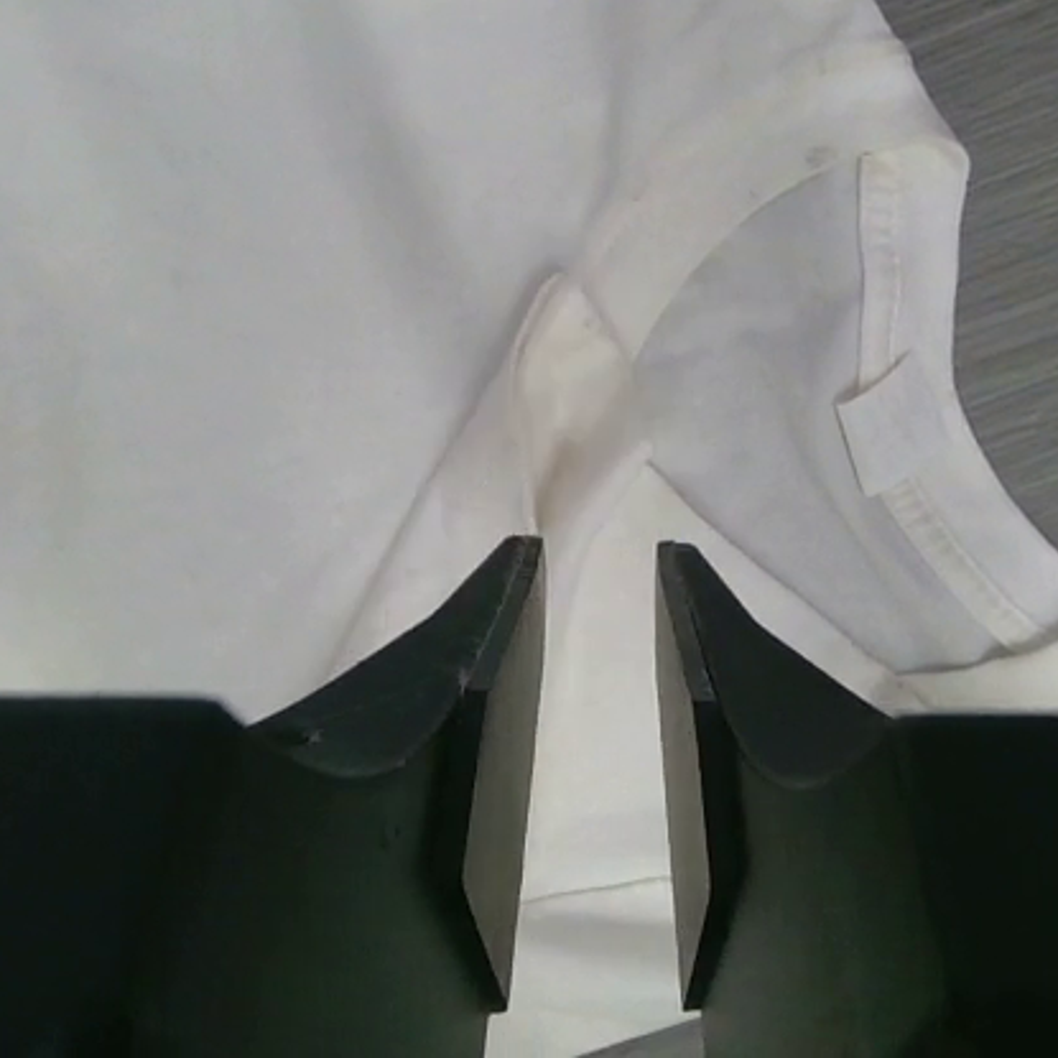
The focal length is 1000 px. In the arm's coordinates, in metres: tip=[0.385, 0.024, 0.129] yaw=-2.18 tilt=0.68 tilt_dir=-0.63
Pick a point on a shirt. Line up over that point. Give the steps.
Shirt: at (177, 217)
Going straight down, the gripper lands at: (593, 429)
Error right in the image ≈ -0.103 m
Error up in the image ≈ 0.053 m
Image right, in the arm's axes = (cos(yaw), sin(yaw)) = (cos(-2.18), sin(-2.18)) = (-0.572, -0.820)
Image up, in the arm's axes = (-sin(yaw), cos(yaw)) = (0.820, -0.572)
Move = error right × image right + error up × image up = -0.103 × (-0.572, -0.820) + 0.053 × (0.820, -0.572) = (0.102, 0.054) m
New position = tip + move = (0.385, 0.024) + (0.102, 0.054) = (0.487, 0.078) m
Length of the move = √(0.102² + 0.054²) = 0.115 m
Lined up before moving (within 0.02 m)? 0.115 ≥ 0.02, so no
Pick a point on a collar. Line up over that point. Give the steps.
Collar: at (942, 472)
Going straight down, the gripper lands at: (593, 429)
Error right in the image ≈ 0.093 m
Error up in the image ≈ -0.012 m
Image right, in the arm's axes = (cos(yaw), sin(yaw)) = (cos(-2.18), sin(-2.18)) = (-0.572, -0.820)
Image up, in the arm's axes = (-sin(yaw), cos(yaw)) = (0.820, -0.572)
Move = error right × image right + error up × image up = 0.093 × (-0.572, -0.820) + (-0.012) × (0.820, -0.572) = (-0.063, -0.069) m
New position = tip + move = (0.385, 0.024) + (-0.063, -0.069) = (0.322, -0.045) m
Length of the move = √((-0.063)² + (-0.069)²) = 0.093 m
Lined up before moving (within 0.02 m)? 0.093 ≥ 0.02, so no
